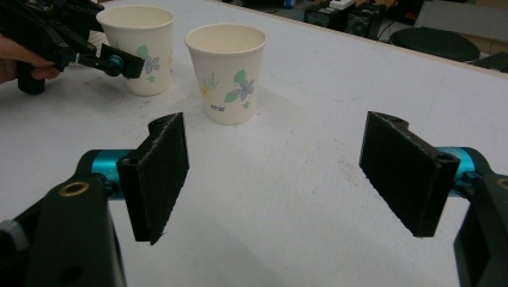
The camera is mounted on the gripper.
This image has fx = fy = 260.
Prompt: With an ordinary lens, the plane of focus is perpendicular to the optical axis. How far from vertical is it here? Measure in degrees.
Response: 43

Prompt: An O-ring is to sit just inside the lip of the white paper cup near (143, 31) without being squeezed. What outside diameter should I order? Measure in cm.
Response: 6.4

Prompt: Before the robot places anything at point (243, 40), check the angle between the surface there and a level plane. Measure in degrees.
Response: 74

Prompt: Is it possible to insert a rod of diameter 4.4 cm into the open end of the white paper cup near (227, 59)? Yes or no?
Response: yes

